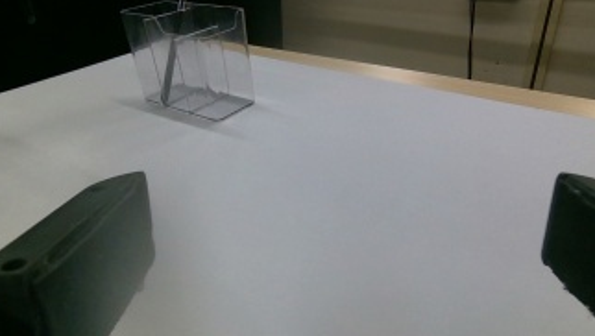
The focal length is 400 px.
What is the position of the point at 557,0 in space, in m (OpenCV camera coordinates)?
(0.812, -0.523, 1.208)

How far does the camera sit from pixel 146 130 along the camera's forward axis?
1.322 ft

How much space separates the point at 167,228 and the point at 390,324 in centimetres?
15.8

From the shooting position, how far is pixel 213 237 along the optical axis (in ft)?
0.86

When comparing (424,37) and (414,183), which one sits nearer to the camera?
(414,183)

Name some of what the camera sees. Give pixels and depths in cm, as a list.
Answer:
- holder (200, 61): 37.6 cm

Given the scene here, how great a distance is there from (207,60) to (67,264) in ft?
1.11

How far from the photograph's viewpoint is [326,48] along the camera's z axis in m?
1.76

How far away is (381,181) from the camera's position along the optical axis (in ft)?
0.98

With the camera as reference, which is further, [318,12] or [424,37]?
[318,12]

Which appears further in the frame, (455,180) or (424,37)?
(424,37)

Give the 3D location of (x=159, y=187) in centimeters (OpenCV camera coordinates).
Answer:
(-10.7, 1.5, 31.7)

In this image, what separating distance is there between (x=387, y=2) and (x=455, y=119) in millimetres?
1289

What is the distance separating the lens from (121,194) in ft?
0.26

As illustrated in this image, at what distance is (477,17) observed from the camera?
135.0 centimetres

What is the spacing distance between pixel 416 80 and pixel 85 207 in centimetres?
50.5

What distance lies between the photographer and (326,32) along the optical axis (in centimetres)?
172.0

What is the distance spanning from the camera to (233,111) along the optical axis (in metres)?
0.42
